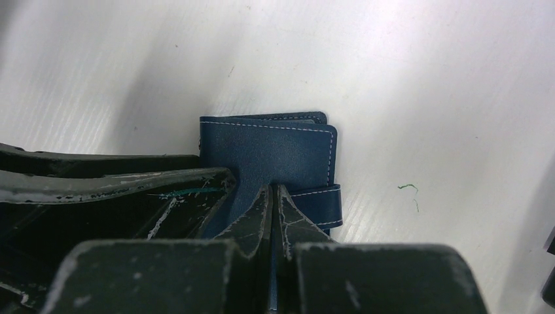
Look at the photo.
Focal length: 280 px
Measured from the camera, the point at [512, 99] is 15.2 cm away.
Measured from the camera, the point at [42, 201] is 7.8 cm away.
Measured from the camera, the point at [397, 230] is 16.1 cm away.
Measured from the camera, the point at [31, 68] is 18.4 cm away.
Measured from the camera, the point at [186, 118] is 17.3 cm away.
Measured from the camera, the point at [253, 36] is 16.8 cm away.
The vector from the point at [512, 99] to the point at [253, 36] has a length of 14.8 cm.
The estimated depth of the point at [523, 193] from the camera is 15.3 cm.
